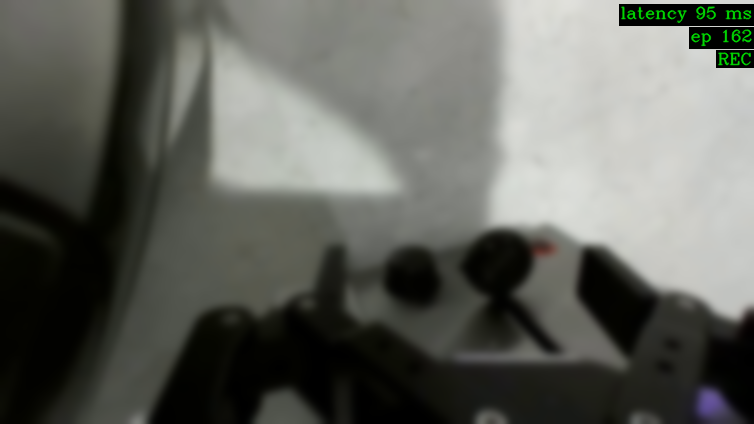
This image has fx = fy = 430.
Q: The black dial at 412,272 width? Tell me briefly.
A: Roughly 2.7 centimeters.
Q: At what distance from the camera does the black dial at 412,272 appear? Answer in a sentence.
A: The camera is 21.1 centimeters from the black dial at 412,272.
